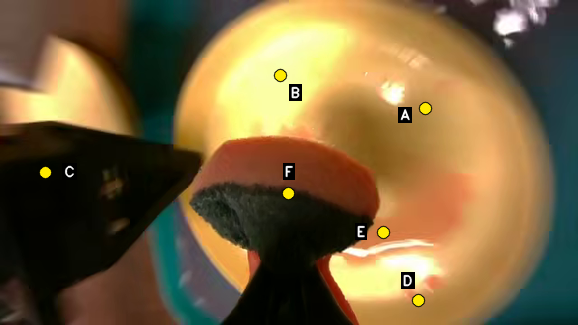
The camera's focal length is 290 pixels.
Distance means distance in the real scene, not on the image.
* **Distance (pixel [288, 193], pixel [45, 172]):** 9 centimetres.
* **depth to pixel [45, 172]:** 10 centimetres.
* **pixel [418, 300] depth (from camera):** 17 centimetres.
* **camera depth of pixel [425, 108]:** 15 centimetres.
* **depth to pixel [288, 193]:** 7 centimetres.
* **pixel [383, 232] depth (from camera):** 17 centimetres.
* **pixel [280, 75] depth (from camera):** 17 centimetres.
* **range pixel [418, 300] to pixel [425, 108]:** 11 centimetres.
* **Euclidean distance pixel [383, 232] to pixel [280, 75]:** 11 centimetres.
